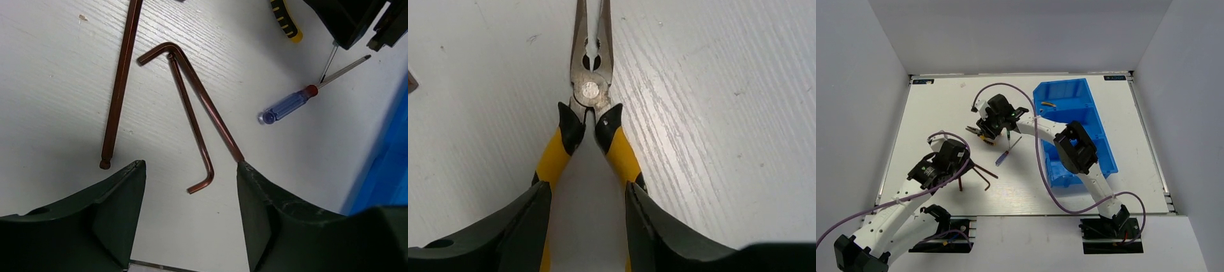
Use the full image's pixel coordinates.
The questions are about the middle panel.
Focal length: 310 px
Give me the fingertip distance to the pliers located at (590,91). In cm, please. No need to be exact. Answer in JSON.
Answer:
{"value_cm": 5}
